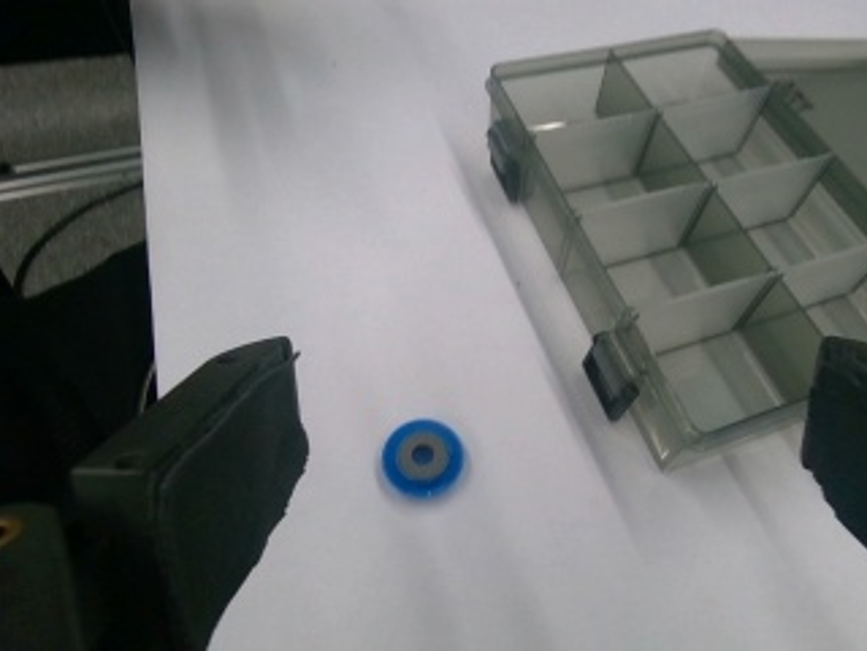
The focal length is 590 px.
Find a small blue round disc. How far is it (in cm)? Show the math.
Location: (424, 454)
Opposite edges: (383, 459), (461, 459)
Size in pixels = 461 - 383 = 78 px
Physical size ≈ 2.8 cm
Distance = focal length * physical size / size in pixels = 590 * 2.8 / 78 = 21.2 cm
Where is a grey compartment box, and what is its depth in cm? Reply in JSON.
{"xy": [770, 196], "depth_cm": 27.0}
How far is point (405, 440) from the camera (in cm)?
21.2
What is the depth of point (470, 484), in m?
0.21
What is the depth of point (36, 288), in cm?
101.8
